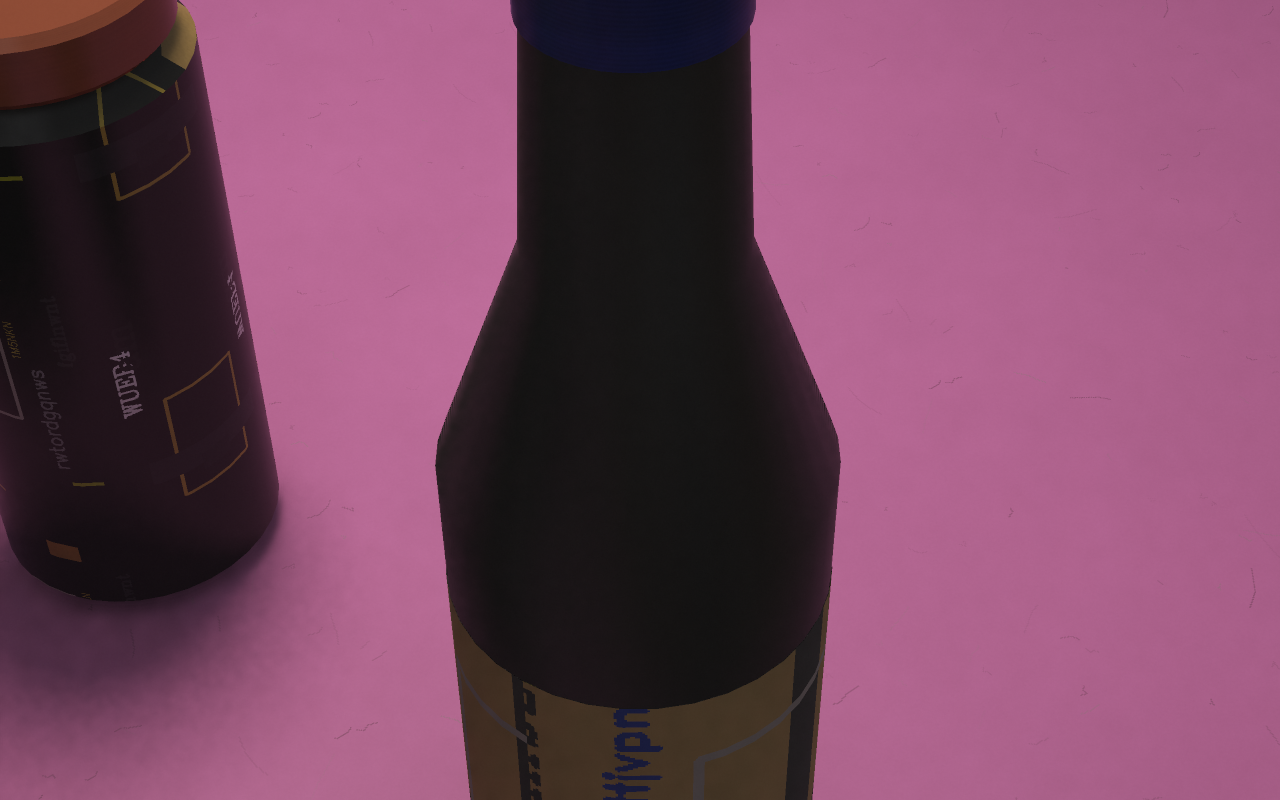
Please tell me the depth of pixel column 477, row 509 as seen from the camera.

11.0in

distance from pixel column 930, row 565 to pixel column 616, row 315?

8.9in

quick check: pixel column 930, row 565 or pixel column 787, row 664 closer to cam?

Pixel column 787, row 664

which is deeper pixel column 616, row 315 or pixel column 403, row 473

Pixel column 403, row 473

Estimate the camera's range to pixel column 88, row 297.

15.4in

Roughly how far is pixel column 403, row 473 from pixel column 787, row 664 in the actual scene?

8.2in

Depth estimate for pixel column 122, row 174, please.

14.9in

